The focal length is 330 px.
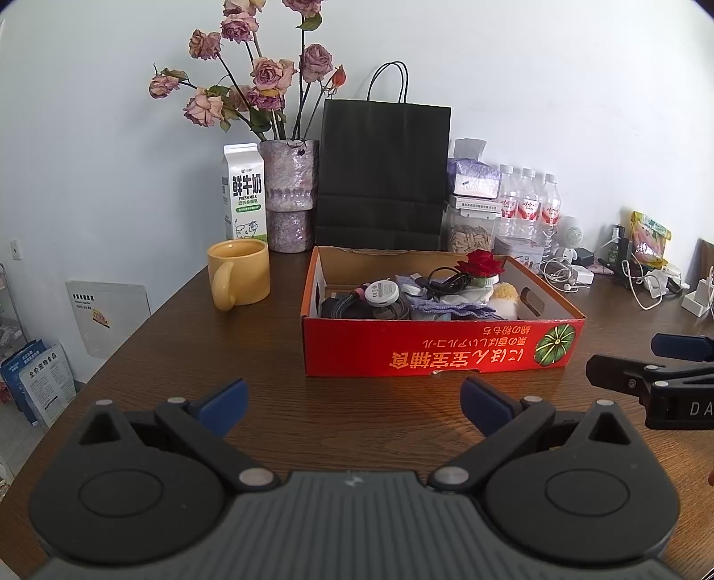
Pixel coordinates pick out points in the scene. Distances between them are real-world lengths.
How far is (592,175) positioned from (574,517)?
94.2 cm

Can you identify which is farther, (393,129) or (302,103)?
(393,129)

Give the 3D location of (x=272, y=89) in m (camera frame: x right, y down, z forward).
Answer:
(-0.140, -0.355, 0.476)

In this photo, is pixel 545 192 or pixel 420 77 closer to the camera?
pixel 420 77

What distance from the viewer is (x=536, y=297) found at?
17.18 inches

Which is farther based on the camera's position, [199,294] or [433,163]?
[433,163]

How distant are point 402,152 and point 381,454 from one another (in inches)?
21.60

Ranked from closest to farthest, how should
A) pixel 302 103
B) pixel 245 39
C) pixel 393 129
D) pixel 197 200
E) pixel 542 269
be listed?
pixel 245 39 → pixel 302 103 → pixel 393 129 → pixel 542 269 → pixel 197 200

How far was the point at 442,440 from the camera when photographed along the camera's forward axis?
10.40 inches

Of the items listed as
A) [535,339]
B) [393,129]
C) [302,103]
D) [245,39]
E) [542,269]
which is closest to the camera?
[535,339]

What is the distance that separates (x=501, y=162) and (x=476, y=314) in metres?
0.522

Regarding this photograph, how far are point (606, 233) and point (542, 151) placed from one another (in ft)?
1.045

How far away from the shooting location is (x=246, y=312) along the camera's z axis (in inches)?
18.12

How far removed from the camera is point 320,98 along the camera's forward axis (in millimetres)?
635

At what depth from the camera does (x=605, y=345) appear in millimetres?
404

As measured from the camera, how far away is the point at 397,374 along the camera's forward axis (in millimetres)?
342

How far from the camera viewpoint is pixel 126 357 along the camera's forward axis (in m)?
0.338

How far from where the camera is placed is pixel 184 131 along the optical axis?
2.258ft

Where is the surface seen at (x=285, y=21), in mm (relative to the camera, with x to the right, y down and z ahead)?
(-160, -644, 563)

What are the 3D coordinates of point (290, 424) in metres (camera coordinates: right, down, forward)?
(-0.057, 0.112, 0.278)

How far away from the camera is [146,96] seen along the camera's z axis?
0.639m

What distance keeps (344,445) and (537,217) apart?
0.699 m

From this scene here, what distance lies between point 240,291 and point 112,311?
80.3 cm
